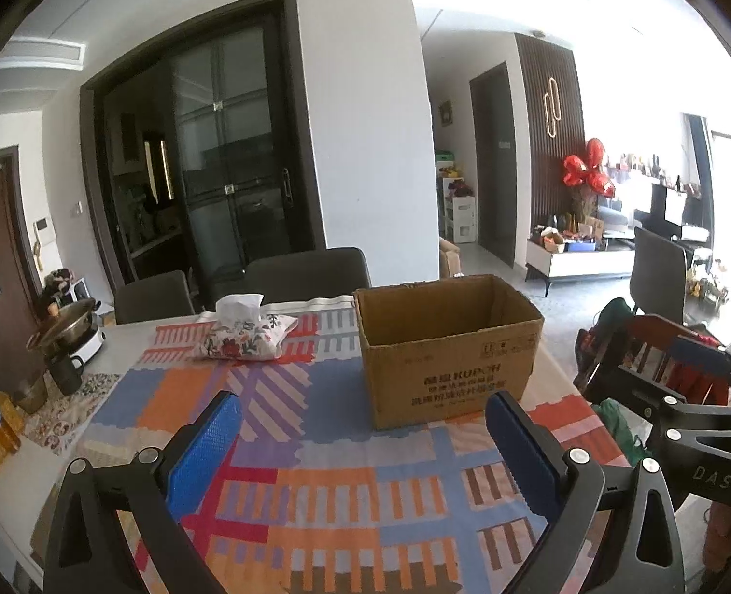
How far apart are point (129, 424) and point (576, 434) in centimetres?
74.7

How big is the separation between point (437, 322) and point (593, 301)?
2.353 metres

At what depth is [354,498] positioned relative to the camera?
0.287 meters

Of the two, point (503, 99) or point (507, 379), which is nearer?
point (507, 379)

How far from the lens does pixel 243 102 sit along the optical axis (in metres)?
1.234

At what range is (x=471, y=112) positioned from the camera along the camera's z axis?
113.68 inches

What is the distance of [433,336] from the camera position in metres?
0.485

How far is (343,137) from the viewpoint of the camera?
1.278 m

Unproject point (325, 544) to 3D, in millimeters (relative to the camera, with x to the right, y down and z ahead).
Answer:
(-42, 262, 233)

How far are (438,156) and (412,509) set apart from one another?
4277 millimetres

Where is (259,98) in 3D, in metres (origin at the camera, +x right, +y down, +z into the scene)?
(-0.550, -1.048, 1.235)

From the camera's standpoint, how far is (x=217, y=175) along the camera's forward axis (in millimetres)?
1400

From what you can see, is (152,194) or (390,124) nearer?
(390,124)

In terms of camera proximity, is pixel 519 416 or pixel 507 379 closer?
pixel 519 416

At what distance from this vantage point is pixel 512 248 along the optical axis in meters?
2.748

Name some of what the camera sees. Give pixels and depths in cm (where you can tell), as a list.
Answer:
- dark mug [68,374]
- pot [64,326]
- open cardboard box [447,352]: 32.2 cm
- patterned tablecloth [319,463]: 33.7 cm
- floral tissue pouch [244,335]: 54.5 cm

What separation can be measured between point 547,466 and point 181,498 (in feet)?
0.342

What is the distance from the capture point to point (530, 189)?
7.029 ft
